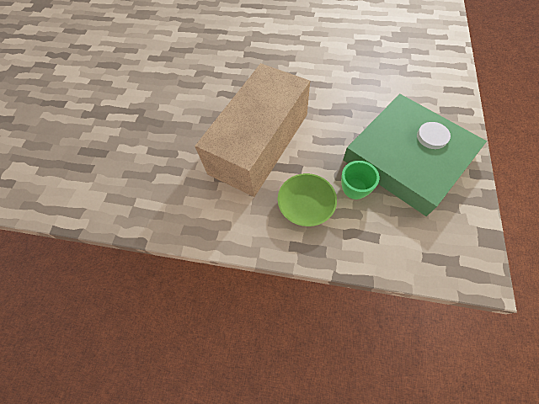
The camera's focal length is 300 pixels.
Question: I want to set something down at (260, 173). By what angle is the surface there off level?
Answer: approx. 90 degrees

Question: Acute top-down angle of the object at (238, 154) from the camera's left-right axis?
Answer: approx. 61 degrees

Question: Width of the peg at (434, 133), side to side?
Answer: approx. 54mm

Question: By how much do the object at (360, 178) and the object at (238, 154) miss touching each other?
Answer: approx. 126mm

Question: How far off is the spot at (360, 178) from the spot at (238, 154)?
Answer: approx. 235mm

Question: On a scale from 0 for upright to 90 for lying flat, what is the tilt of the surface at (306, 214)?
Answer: approx. 87 degrees

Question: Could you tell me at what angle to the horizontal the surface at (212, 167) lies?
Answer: approx. 90 degrees

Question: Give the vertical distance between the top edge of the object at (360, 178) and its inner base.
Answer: approx. 44mm

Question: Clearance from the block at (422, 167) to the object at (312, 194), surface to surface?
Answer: approx. 71mm

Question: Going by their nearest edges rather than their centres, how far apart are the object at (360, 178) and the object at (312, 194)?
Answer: approx. 16mm

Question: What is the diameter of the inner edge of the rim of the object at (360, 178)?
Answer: approx. 55mm

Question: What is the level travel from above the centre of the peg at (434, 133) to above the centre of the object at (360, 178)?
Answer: approx. 165mm

